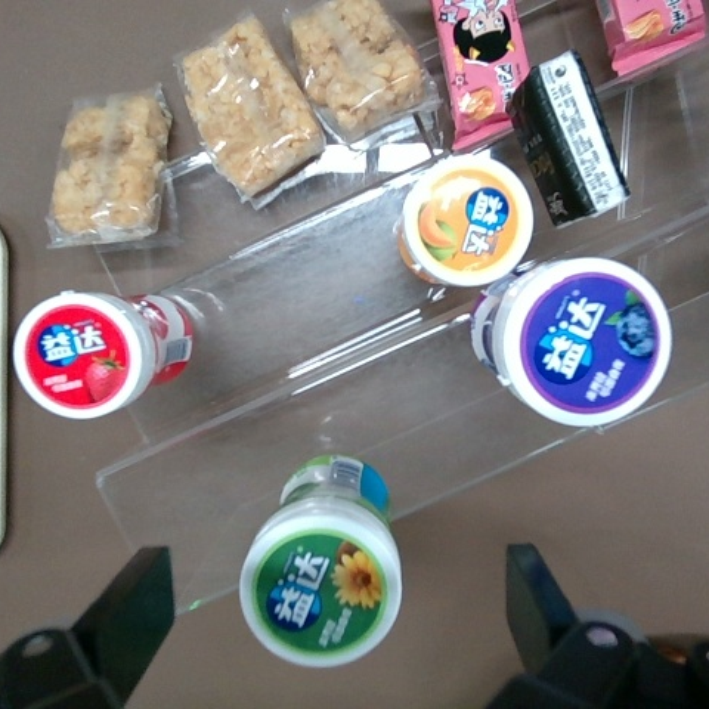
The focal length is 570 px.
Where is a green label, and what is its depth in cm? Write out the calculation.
Pixel: (322, 581)
Edges: (269, 552), (367, 633)
Size in pixels = sqrt((367 - 269)^2 + (633 - 552)^2) = 127 px
Real size: about 4.2 cm
Distance from the camera = focal length * real size / size in pixels = 570 * 4.2 / 127 = 18.9 cm
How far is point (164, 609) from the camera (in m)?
0.135
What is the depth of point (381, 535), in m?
0.190
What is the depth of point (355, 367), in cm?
27.0
